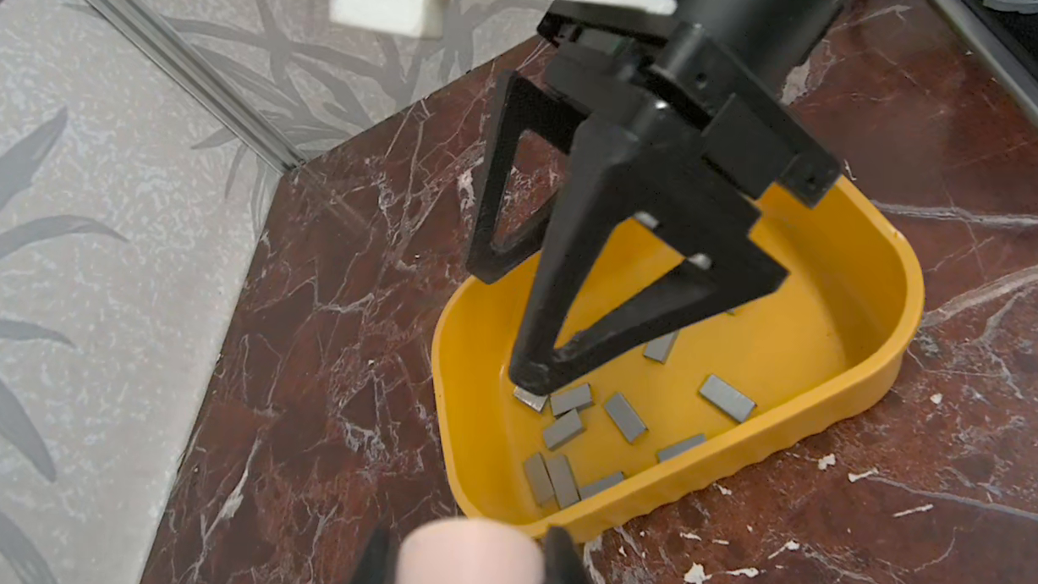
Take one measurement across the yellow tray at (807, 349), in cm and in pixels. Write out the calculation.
True size ~ 24.1 cm
Edge pixels: (440, 434), (923, 291)
Size in the image = sqrt((923 - 440)**2 + (434 - 291)**2) = 504 px
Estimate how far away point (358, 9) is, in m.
0.143
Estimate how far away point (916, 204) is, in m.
0.317
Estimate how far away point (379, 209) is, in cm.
62.7
